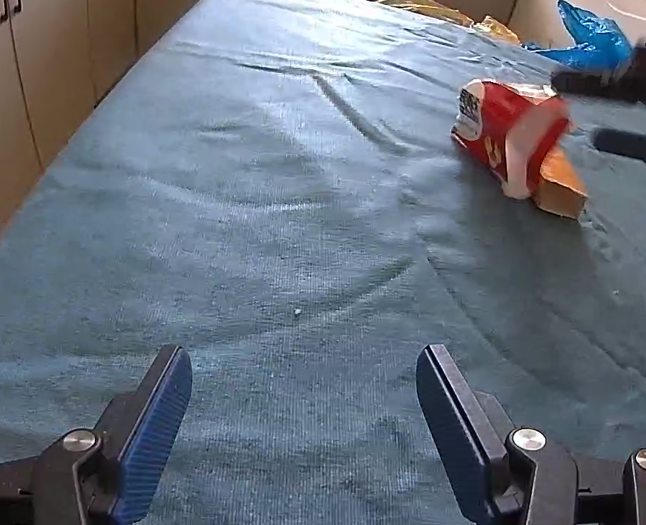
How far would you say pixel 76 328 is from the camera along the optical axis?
0.164m

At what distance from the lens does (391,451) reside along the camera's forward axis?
0.162 metres

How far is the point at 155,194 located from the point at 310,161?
0.097 meters

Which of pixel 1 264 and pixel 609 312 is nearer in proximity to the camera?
pixel 1 264

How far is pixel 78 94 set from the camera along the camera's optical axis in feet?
3.905

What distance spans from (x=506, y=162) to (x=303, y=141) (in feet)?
0.451

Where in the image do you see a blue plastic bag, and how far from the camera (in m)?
[590, 31], 0.768 m

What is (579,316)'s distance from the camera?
9.07 inches

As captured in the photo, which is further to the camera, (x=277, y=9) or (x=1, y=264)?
(x=277, y=9)

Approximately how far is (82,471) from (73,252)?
0.150 meters

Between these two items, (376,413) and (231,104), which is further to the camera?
(231,104)

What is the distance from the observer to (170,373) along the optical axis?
0.101 m

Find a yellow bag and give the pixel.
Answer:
(426, 6)

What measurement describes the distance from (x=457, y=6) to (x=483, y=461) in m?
1.660

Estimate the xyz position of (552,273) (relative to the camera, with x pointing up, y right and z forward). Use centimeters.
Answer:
(-0.8, 14.4, 24.9)

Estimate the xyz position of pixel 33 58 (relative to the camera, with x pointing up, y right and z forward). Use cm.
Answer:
(52.8, -76.1, 88.0)

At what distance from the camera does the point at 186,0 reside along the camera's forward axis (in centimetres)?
137.8

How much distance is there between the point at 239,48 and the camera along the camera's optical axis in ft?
1.166

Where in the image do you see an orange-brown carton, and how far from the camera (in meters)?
[562,188], 0.268 meters

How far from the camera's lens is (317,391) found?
0.174 metres

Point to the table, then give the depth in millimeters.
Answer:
(280, 206), 237 millimeters
